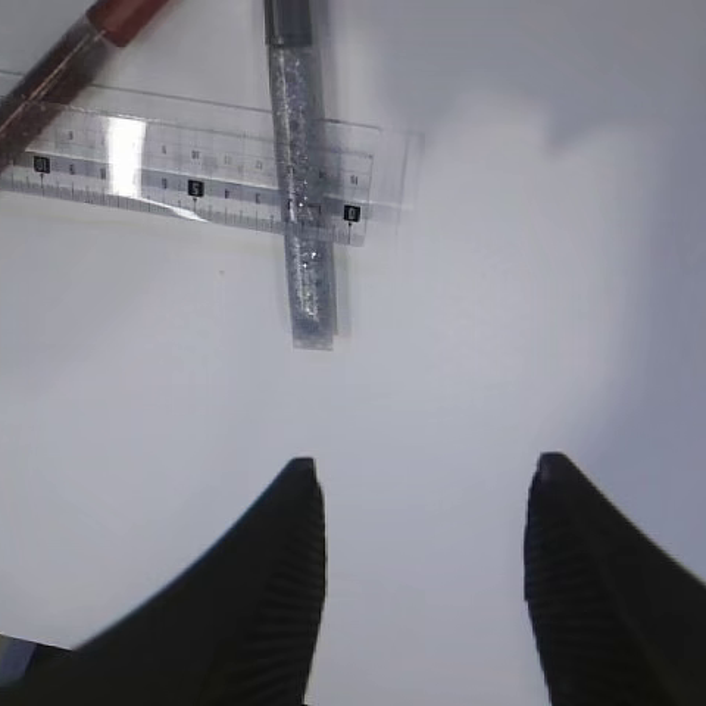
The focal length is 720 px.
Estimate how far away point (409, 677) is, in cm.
30.7
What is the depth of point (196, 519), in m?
0.291
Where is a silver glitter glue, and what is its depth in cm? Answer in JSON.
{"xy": [302, 193], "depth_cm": 22.7}
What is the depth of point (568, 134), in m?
0.224
